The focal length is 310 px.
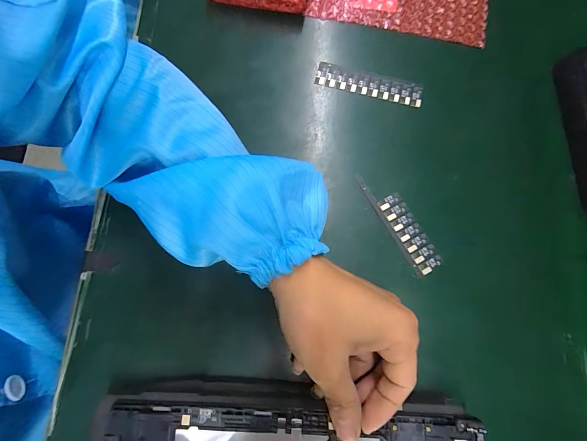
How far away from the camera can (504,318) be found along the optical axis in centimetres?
25.5

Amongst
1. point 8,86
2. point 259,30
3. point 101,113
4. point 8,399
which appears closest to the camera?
point 8,86

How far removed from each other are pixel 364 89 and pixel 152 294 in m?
0.259

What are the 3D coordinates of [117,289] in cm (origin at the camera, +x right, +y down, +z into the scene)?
(-14.2, 5.6, 24.8)

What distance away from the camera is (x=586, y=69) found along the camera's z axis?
0.279m

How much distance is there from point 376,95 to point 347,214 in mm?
120

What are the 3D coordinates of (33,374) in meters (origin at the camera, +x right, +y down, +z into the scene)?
(-0.226, 0.134, 0.267)

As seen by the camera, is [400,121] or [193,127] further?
[400,121]

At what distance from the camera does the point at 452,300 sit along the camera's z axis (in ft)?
0.833

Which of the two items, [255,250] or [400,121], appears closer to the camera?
[255,250]

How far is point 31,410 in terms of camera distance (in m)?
0.268

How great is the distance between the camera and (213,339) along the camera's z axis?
25.0cm

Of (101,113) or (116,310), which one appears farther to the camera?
(116,310)

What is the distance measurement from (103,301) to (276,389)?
15.2 cm

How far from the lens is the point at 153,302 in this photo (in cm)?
25.0

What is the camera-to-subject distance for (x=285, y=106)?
0.285m

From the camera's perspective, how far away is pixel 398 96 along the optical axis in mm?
292

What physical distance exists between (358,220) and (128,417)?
0.712 feet

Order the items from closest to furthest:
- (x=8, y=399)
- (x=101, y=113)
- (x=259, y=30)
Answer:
(x=101, y=113) < (x=8, y=399) < (x=259, y=30)

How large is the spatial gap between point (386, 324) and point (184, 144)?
0.530ft

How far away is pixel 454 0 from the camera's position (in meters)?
0.320

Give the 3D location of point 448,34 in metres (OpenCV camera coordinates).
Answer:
(0.151, -0.182, 0.308)

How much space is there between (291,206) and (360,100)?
0.524 ft
